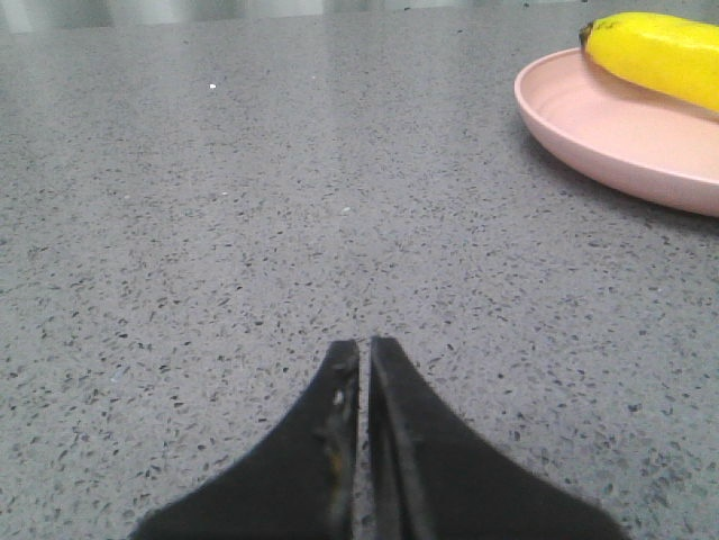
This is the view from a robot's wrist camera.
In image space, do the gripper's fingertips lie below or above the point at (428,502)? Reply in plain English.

The gripper's fingertips appear above the point at (428,502) in the camera image.

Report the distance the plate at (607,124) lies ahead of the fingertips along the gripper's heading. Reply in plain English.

Looking down the gripper's axis, the fingertips are behind the plate at (607,124) by 23.5 centimeters.

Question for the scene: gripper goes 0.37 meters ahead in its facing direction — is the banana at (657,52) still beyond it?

No

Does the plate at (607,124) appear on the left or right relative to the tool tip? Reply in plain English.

To line up with the plate at (607,124), the gripper must shift right.

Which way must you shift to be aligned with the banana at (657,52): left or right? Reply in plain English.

With the gripper as reference, the banana at (657,52) sits to the right.

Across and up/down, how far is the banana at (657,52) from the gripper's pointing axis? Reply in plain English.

To center the banana at (657,52) on the tool axis, the gripper moves 17.3 centimeters right and 6.4 centimeters up.

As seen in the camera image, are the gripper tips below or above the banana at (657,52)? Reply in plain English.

The gripper tips appear below the banana at (657,52) in the camera image.

